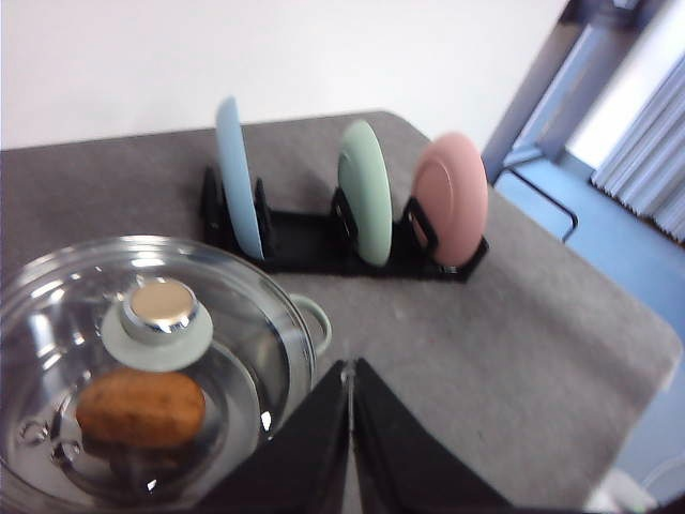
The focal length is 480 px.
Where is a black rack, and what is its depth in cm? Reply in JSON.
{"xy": [301, 243], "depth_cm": 71.6}
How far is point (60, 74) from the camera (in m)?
0.649
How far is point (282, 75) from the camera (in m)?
0.920
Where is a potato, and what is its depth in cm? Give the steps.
Position in the image: (134, 407)
Edges: (78, 403), (203, 414)
Span in the image = √((203 − 78)² + (414 − 403)²) = 125 px
True span ≈ 9.2 cm
Distance = focal length × true span ÷ span in the image = 480 × 9.2 ÷ 125 = 35.3 cm
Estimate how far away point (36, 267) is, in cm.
37.3
